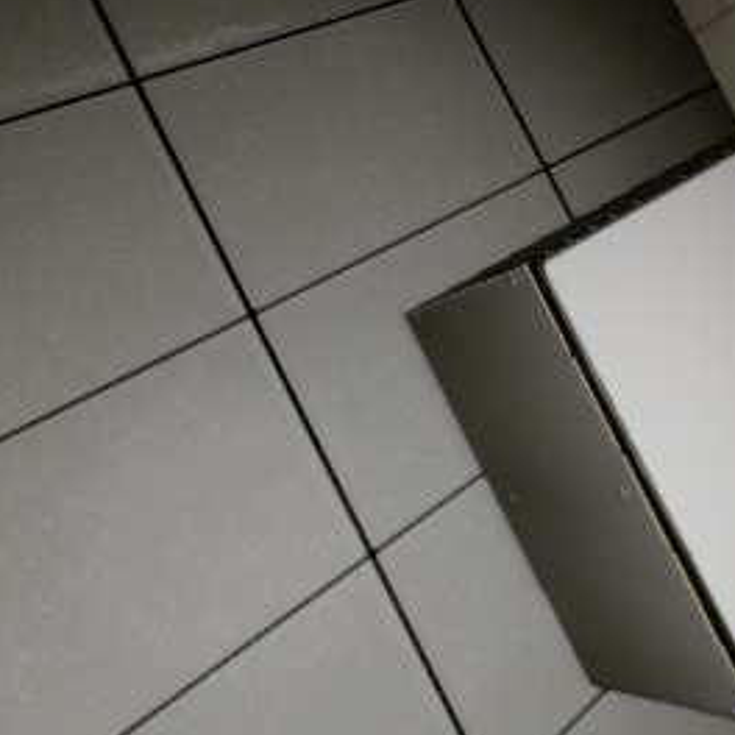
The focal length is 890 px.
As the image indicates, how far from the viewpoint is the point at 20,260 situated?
1.48m

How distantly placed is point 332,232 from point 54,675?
0.88 m

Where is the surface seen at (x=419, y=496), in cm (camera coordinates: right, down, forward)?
(10, 23, 176)

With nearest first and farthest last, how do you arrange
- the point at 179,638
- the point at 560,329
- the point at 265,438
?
1. the point at 560,329
2. the point at 179,638
3. the point at 265,438

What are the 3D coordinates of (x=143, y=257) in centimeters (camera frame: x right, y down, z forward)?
(-40, -20, 157)

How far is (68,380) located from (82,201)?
31 cm

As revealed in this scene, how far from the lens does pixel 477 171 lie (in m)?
1.93

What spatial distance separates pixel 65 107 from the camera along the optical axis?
1.54 meters

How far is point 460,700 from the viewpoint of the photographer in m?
1.74

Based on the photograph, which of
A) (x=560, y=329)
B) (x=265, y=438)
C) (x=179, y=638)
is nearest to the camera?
(x=560, y=329)

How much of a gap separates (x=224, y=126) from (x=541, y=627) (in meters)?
1.15

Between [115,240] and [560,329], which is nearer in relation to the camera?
[560,329]

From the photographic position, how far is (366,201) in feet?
5.89

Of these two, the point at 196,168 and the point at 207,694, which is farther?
the point at 196,168

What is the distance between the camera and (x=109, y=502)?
150cm

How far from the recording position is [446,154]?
74.9 inches

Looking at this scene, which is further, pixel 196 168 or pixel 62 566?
pixel 196 168

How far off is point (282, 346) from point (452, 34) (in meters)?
0.86

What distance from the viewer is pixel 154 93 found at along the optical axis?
1.62 meters

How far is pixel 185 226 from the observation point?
1.62 metres

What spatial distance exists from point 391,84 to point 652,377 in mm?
847

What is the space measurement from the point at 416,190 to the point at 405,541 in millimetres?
702

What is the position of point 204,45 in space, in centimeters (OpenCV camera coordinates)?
(-32, -64, 168)
